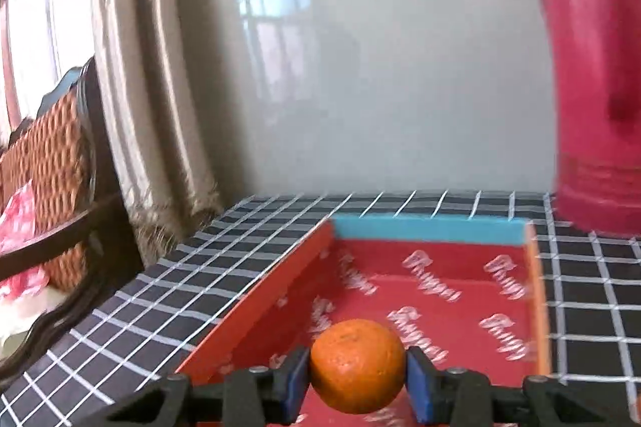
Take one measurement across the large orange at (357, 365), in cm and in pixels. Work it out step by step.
Physical size: about 3.6 cm
Edge pixels: (357, 319), (357, 413)
Size in the image = 413 - 319 = 94 px
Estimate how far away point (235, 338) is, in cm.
20.7
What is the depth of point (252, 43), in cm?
52.3
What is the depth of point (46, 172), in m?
0.67
